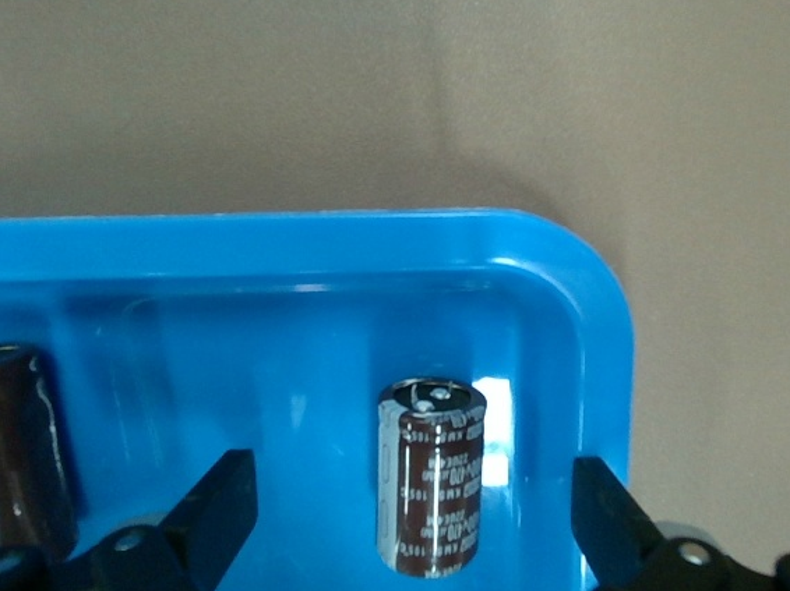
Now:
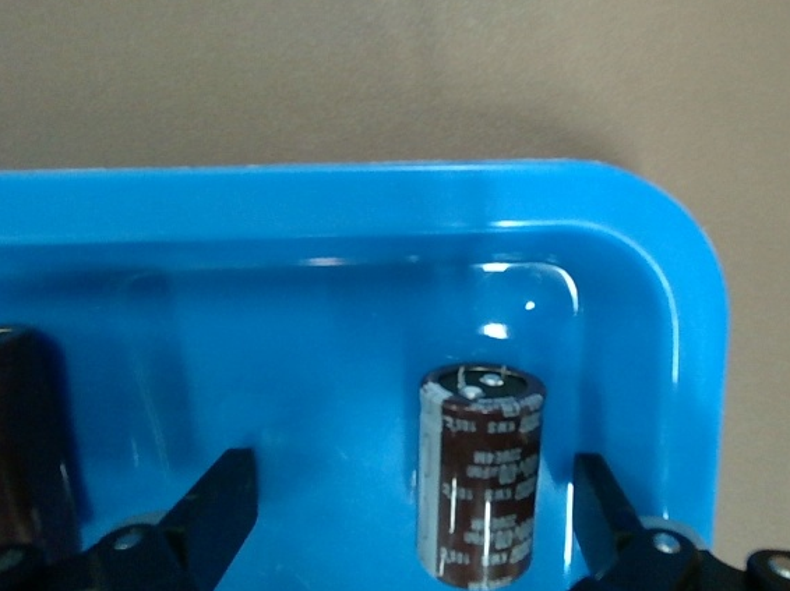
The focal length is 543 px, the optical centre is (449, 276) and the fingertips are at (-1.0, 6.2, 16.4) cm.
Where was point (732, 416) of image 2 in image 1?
[654, 418]
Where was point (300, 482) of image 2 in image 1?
[280, 481]
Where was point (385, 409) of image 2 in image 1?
[352, 417]
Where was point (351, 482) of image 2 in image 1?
[319, 483]
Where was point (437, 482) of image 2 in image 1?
[396, 487]
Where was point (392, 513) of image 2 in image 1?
[358, 511]
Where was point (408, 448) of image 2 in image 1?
[371, 450]
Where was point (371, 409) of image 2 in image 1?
[339, 417]
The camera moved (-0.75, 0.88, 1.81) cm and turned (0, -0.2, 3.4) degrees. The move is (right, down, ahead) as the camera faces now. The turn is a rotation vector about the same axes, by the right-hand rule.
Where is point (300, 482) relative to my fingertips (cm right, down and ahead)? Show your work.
Same point in image 1: (280, 481)
Lens distortion: small
With the camera's turn undone = (280, 481) rotated by (0, 0.2, -3.4) degrees = (295, 490)
Shift in y = 490 - 482 = 8 px, too small to triangulate
Depth by eye ~ 14.8 cm
Right of the camera = (x - centre x) * depth / focal length = (300 - 449) * 14.8 / 543 = -4.1 cm
Down from the camera = (y - centre y) * depth / focal length = (482 - 276) * 14.8 / 543 = 5.6 cm
Offset = (right, down, depth) - fingertips = (-4.1, 5.6, 14.8) - (-1.0, 6.2, 16.4) = (-3.1, -0.6, -1.6) cm
Between the fingers? maybe
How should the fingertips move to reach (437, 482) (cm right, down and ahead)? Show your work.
Same point in image 1: (396, 487)
Lens distortion: small
With the camera's turn undone = (396, 487) rotated by (0, 0.2, -3.4) degrees = (411, 490)
Shift in x = 411 - 437 = -26 px
Pixels from centre = 411 - 449 = -38 px
Depth = (focal length * move right - pixels from centre * move ahead) / shift = (543 * (-0.75) - (-38) * 1.81) / (-26) = (-407.25 - (-68.78)) / (-26) = -338.47 / (-26) = 13.0 cm
Right of the camera = (x - centre x) * depth / focal length = (437 - 449) * 13.0 / 543 = -0.3 cm
Down from the camera = (y - centre y) * depth / focal length = (482 - 276) * 13.0 / 543 = 4.9 cm
Offset = (right, down, depth) - fingertips = (-0.3, 4.9, 13.0) - (-1.0, 6.2, 16.4) = (0.7, -1.3, -3.4) cm
Between the fingers? maybe
